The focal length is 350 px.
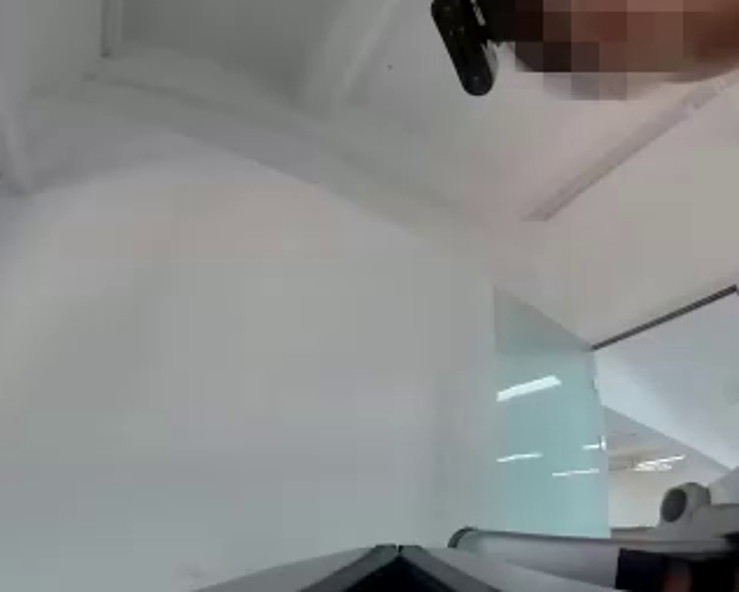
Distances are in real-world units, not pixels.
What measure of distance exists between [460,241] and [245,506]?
5.876 ft

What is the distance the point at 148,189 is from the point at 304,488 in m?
1.187

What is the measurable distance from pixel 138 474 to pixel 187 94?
5.720ft

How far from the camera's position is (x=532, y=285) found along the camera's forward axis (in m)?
2.229

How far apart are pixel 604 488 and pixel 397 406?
3.869ft

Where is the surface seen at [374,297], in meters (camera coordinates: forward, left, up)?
(1.373, -0.017, -0.003)

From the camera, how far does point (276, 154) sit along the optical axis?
1714 mm

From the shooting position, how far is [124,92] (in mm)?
1455

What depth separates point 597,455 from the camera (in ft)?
4.560

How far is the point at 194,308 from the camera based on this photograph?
1.069 meters

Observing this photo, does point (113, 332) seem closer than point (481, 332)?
Yes

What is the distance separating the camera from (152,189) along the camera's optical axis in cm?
122.3

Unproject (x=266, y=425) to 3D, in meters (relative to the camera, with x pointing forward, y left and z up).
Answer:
(0.978, 0.312, -0.376)

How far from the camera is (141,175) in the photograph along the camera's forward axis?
1232mm

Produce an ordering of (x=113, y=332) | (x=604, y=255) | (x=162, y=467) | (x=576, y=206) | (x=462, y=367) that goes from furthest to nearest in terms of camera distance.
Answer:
(x=576, y=206)
(x=604, y=255)
(x=462, y=367)
(x=113, y=332)
(x=162, y=467)

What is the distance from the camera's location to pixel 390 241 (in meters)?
1.564

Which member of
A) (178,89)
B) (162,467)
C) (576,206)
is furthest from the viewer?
(576,206)

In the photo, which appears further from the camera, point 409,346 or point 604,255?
point 604,255

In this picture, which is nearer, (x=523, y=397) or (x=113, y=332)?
(x=113, y=332)

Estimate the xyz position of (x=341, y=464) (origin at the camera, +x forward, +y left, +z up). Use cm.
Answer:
(99.7, 9.3, -51.7)

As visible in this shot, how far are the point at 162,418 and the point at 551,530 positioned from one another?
1488 millimetres

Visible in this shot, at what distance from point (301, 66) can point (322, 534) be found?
7.353 ft

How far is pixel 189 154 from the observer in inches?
54.22
